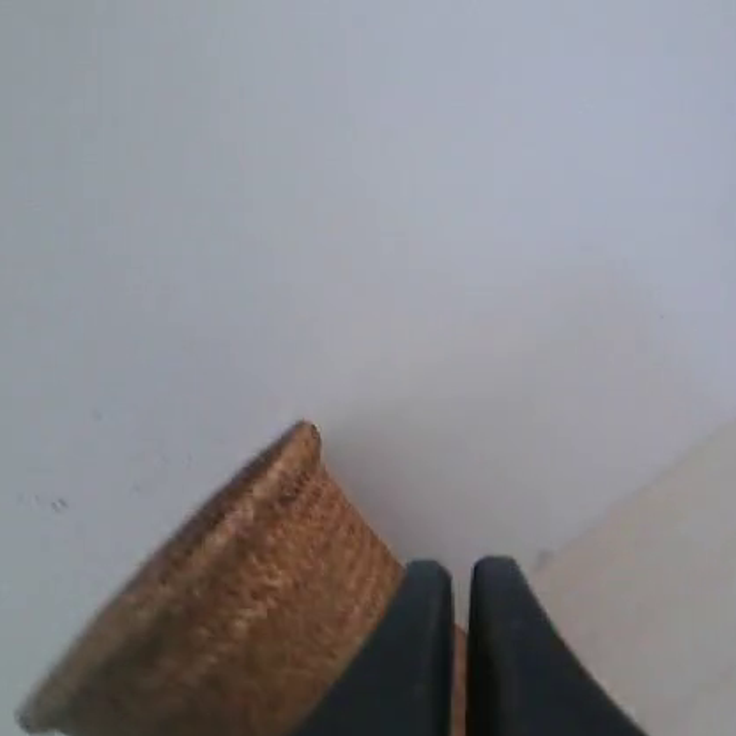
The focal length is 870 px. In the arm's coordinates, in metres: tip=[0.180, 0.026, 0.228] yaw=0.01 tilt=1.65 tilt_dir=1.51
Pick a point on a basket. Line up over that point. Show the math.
Basket: pixel (220, 620)
Spot straight below the gripper: below the picture
Error right in the picture ≈ -0.232 m
Error up in the picture ≈ 0.346 m
Picture right, in the arm's axes = (cos(yaw), sin(yaw)) = (cos(0.01), sin(0.01)) = (1.000, 0.010)
Picture up, in the arm's axes = (-sin(yaw), cos(yaw)) = (-0.010, 1.000)
Move = error right × picture right + error up × picture up = -0.232 × (1.000, 0.010) + 0.346 × (-0.010, 1.000) = (-0.235, 0.344) m
Target = tip + move = (0.180, 0.026) + (-0.235, 0.344) = (-0.055, 0.370) m
Distance to move = √((-0.235)² + 0.344²) = 0.417 m
Lined up already (within 0.02 m)? 0.417 ≥ 0.02, so no
